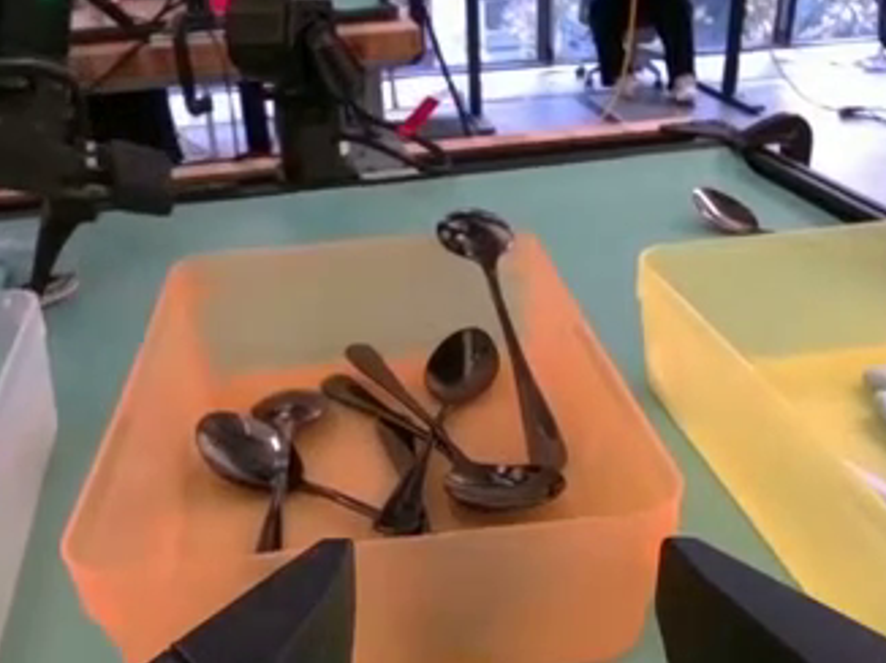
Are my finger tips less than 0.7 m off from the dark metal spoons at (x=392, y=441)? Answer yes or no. Yes.
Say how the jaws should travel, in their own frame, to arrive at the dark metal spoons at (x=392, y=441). Left 0.037 m; down 0.092 m; forward 0.301 m.
